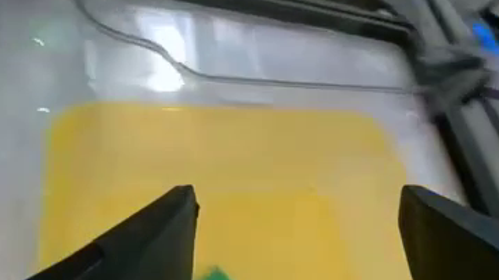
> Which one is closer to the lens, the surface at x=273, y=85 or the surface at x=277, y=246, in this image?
The surface at x=277, y=246 is nearer.
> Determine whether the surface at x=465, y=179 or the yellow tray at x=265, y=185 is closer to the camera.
It looks like the yellow tray at x=265, y=185 is nearer.
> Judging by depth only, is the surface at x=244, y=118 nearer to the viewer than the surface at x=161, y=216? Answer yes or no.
No.
